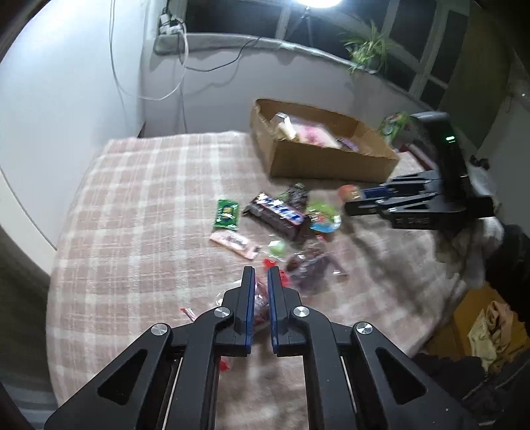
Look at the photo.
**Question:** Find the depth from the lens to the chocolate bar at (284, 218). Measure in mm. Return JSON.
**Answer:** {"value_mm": 215}

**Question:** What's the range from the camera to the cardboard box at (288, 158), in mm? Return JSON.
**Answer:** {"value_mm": 260}

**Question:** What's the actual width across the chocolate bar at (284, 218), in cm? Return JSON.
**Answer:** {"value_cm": 3.1}

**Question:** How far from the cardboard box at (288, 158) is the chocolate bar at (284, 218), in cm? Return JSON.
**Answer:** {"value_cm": 9.2}

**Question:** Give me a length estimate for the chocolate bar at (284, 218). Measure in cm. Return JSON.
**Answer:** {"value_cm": 7.1}

